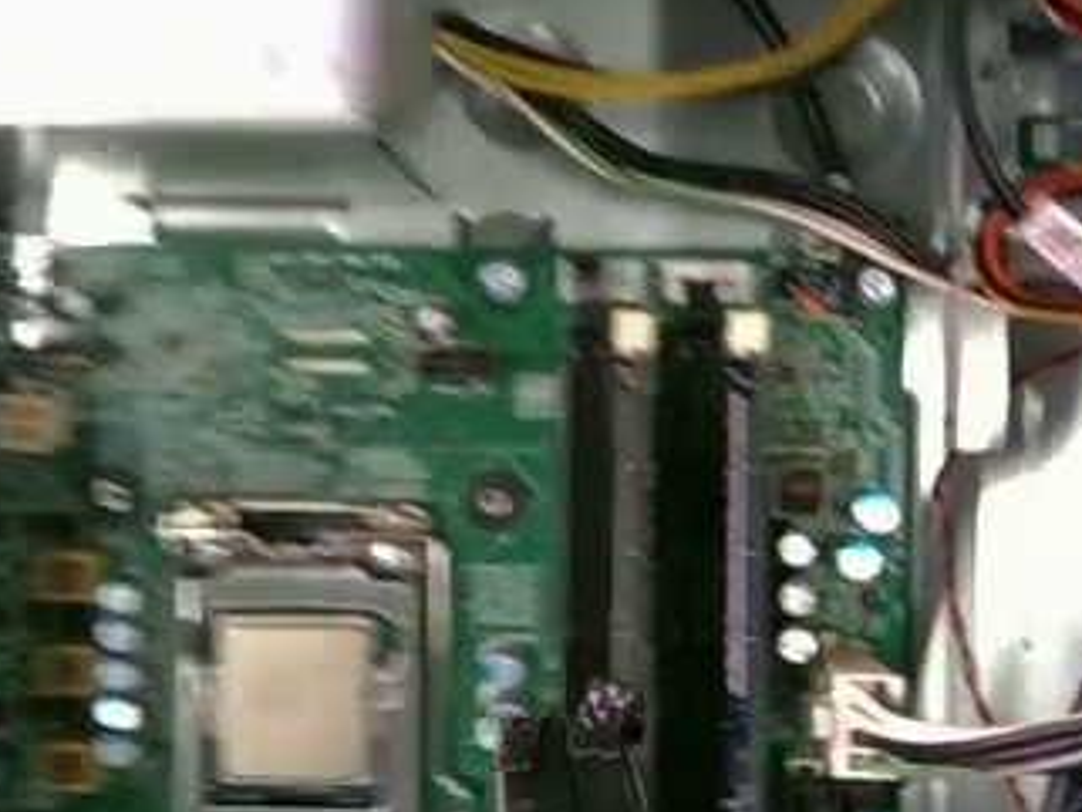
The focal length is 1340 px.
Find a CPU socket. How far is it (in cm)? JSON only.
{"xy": [301, 678], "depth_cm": 25.5}
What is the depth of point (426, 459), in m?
0.261
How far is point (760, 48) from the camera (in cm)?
27.2
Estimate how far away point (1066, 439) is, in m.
0.274
